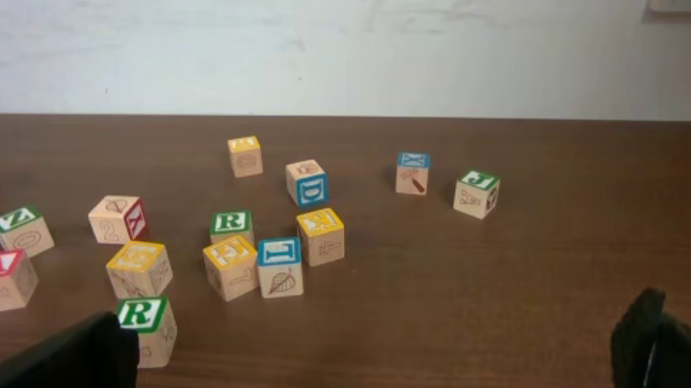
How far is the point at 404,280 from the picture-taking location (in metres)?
0.357

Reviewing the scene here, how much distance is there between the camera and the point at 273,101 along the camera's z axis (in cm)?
61.8

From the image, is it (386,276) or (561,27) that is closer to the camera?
(386,276)

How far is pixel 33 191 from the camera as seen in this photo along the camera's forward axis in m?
0.469

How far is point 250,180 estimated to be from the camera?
0.484m

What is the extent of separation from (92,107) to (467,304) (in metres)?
0.565

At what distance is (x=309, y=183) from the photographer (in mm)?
433

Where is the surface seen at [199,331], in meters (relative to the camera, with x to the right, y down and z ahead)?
(-0.098, 0.092, 0.317)

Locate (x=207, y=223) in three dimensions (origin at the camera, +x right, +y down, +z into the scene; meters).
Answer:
(-0.124, 0.026, 0.421)

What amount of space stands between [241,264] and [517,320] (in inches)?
7.69

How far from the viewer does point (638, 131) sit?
22.61 inches

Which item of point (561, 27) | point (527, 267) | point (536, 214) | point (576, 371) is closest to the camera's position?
point (576, 371)

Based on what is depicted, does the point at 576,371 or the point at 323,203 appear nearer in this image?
the point at 576,371

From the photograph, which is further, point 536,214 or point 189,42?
point 189,42

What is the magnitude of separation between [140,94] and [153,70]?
4.2 cm

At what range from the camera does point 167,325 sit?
294 mm

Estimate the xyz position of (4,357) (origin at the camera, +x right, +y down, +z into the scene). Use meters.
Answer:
(-0.217, 0.104, 0.301)

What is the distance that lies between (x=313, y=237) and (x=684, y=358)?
0.965 ft

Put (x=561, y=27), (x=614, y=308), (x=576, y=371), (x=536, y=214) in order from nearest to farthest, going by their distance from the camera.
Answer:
(x=576, y=371) → (x=614, y=308) → (x=536, y=214) → (x=561, y=27)

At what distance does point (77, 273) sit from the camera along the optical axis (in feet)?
1.201

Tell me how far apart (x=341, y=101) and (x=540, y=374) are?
42.1 centimetres

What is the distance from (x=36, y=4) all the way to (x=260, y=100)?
0.966 ft

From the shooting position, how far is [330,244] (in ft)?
1.202
